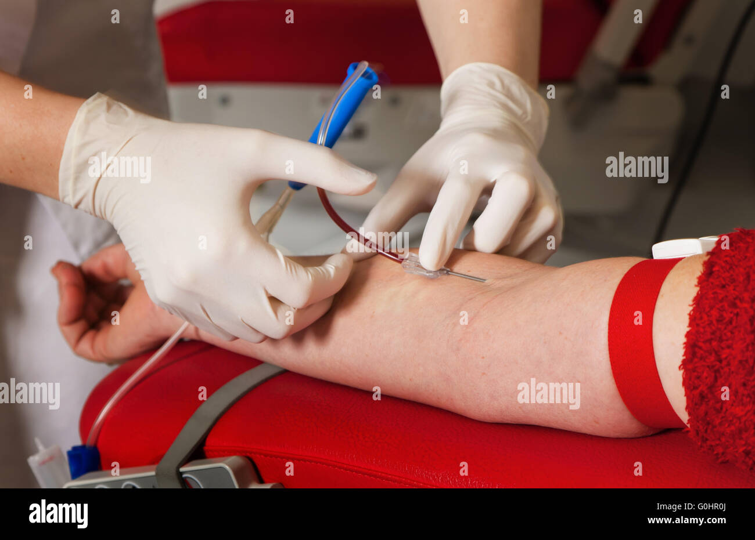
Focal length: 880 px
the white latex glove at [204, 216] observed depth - 0.526 metres
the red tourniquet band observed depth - 0.442 metres
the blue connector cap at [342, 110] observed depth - 0.530 metres
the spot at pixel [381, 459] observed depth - 0.476 metres
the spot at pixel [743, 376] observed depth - 0.415 metres
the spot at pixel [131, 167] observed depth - 0.552 metres
